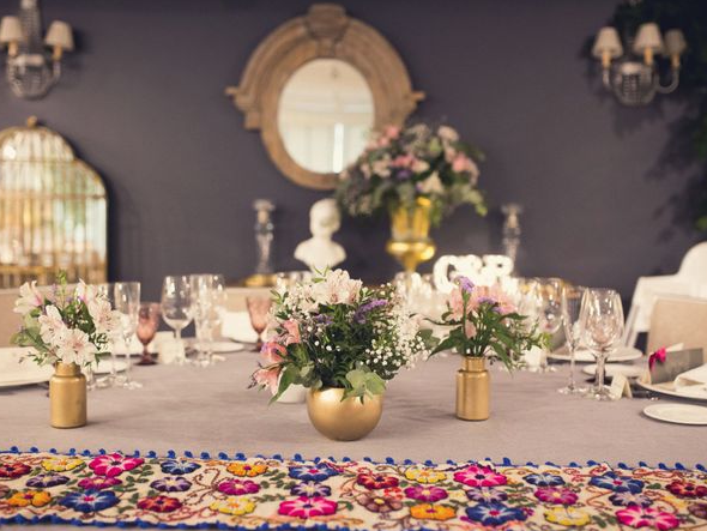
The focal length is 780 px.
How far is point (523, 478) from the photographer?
1.15 meters

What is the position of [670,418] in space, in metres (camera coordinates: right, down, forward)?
(0.61, 0.29, 1.49)

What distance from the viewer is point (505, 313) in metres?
1.52

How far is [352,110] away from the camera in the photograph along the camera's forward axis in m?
4.78

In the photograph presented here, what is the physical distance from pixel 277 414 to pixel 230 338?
0.98 metres

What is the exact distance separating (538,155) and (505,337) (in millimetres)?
3564

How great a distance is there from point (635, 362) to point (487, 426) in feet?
3.03

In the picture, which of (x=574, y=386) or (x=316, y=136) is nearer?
(x=574, y=386)

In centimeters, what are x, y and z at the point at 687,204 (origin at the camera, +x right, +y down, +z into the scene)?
(208, -38, 486)

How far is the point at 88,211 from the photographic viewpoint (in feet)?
15.5

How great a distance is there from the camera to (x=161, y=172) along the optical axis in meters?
4.91

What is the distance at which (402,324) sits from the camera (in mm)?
1351

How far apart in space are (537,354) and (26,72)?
13.0 feet

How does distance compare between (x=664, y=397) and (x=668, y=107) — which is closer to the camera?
(x=664, y=397)

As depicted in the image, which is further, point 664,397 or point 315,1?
point 315,1

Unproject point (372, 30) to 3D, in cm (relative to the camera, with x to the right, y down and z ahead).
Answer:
(11, -142, 471)

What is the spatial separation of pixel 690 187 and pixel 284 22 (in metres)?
2.72

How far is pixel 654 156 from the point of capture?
4856mm

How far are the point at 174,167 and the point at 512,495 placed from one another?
4.17 m

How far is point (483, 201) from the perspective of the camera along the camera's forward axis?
15.4ft

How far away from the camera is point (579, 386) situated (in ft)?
6.01
